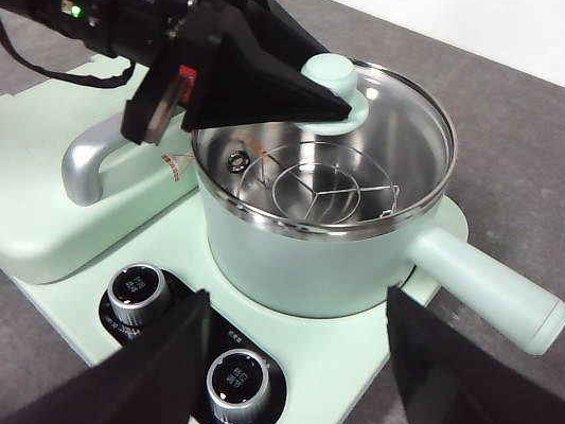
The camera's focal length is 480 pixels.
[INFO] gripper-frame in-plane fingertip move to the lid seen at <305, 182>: 0.6 cm to the right, then 4.5 cm down
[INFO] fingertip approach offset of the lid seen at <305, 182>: 21.0 cm
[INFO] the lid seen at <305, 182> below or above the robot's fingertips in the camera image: above
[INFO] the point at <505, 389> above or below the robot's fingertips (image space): below
